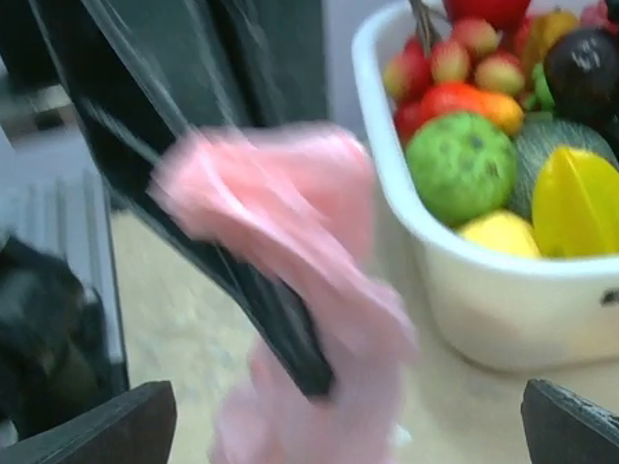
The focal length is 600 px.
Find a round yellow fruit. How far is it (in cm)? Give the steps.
Location: (499, 230)
Edge pixels: (469, 223), (535, 239)
Apparent size = sqrt((535 - 469)^2 + (239 - 223)^2) = 68 px
Physical size ≈ 4.3 cm
Distance = focal length * physical size / apparent size = 600 * 4.3 / 68 = 37.9 cm
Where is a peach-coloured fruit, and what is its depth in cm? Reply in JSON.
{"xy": [450, 56], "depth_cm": 46.3}
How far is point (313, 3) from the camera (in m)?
0.100
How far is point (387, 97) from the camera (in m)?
0.469
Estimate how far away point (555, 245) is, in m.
0.365
